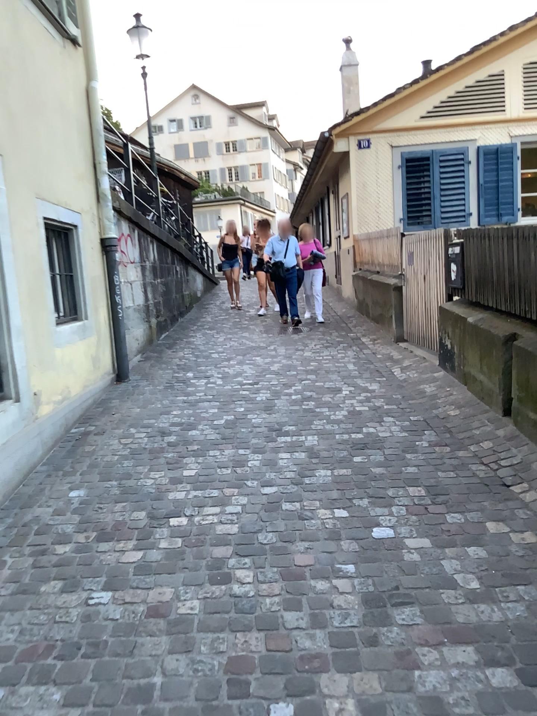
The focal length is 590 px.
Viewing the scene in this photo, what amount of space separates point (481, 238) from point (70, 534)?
3355 mm

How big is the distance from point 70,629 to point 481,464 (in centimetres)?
232

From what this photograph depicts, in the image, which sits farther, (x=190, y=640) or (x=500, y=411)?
(x=500, y=411)

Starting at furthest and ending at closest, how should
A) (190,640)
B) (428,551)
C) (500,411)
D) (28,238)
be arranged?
(500,411), (28,238), (428,551), (190,640)

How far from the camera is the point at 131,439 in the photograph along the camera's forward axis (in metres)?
4.04

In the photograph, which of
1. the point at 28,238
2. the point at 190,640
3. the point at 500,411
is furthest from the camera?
the point at 500,411

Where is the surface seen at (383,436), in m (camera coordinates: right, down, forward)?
(0.77, 0.57, 3.93)

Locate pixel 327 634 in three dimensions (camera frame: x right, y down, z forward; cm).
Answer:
(20, 96, 199)

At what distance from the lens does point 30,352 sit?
12.0ft

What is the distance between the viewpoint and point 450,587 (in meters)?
2.24

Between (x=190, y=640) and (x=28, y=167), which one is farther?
(x=28, y=167)

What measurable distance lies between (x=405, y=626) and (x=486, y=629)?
0.27 meters

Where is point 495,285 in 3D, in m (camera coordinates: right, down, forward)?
(1.64, -0.47, 4.29)

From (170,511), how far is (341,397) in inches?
89.0

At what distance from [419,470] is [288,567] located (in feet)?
4.05

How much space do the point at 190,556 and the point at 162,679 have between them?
0.71m

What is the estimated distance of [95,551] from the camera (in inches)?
102

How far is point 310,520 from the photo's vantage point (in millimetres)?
2812

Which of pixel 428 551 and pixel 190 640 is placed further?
pixel 428 551

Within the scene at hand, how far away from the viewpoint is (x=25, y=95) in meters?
3.77

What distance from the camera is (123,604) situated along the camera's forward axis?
2.20 m

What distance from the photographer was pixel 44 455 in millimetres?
3797

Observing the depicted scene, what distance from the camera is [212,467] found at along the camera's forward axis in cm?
351
